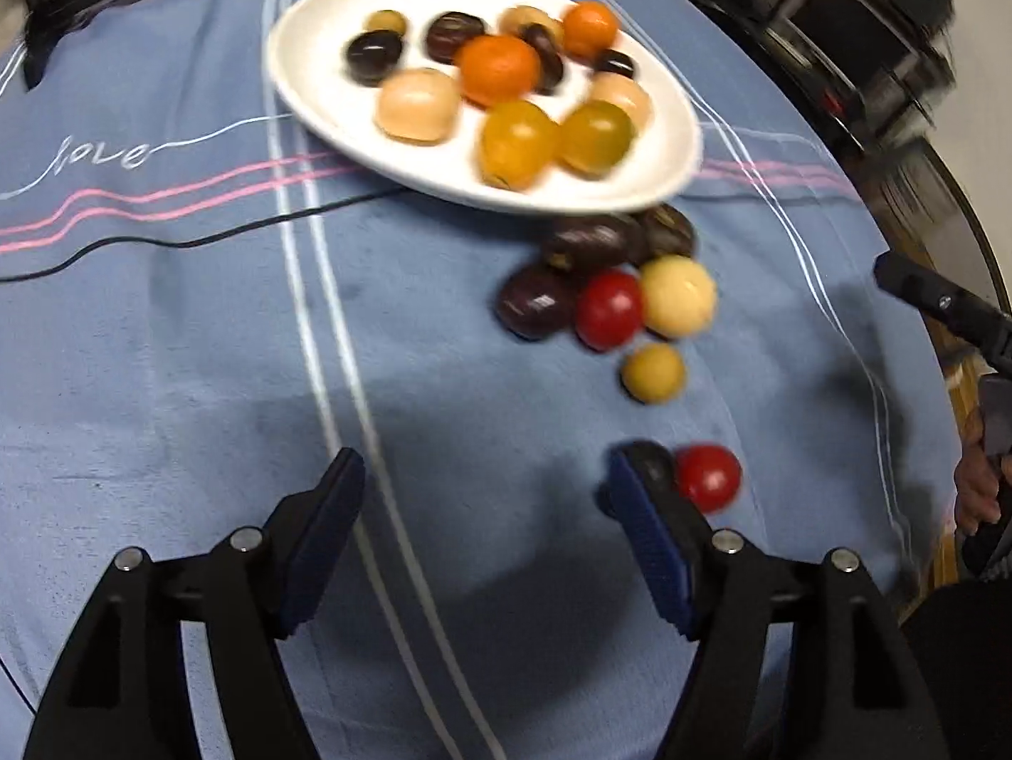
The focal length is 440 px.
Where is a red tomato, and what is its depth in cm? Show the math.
Location: (607, 310)
Edge pixels: (606, 271), (611, 351)
Apparent span = sqrt((611 - 606)^2 + (351 - 271)^2) = 80 px
True span: about 3.2 cm
Depth = focal length * true span / apparent span = 440 * 3.2 / 80 = 17.6 cm
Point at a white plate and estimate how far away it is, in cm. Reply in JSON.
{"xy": [315, 52], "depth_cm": 19.7}
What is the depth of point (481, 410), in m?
0.162
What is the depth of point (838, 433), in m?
0.196
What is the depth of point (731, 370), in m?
0.193
